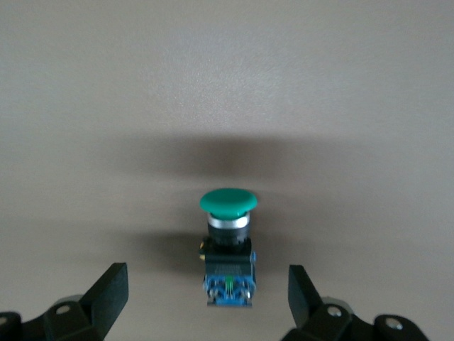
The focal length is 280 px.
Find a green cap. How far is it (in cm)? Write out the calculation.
Position in the image: (228, 204)
Opposite edges: (200, 204), (256, 204)
Span in the image = 256 - 200 = 56 px
Actual span ≈ 3.7 cm
Distance from the camera = focal length · actual span / span in the image = 280 · 3.7 / 56 = 18.5 cm
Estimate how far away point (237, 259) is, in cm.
18.1
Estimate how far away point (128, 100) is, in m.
0.20
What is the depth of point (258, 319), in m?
0.22
